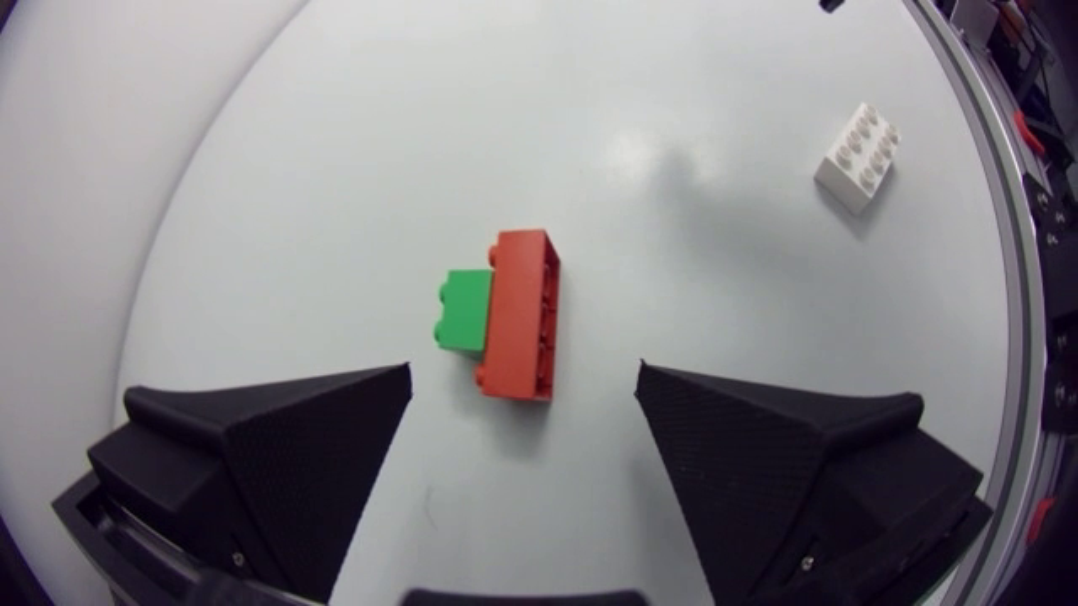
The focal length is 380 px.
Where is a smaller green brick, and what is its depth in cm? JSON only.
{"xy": [465, 288], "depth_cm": 14.6}
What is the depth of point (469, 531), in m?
0.14
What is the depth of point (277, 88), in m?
0.35
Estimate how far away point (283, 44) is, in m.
0.41
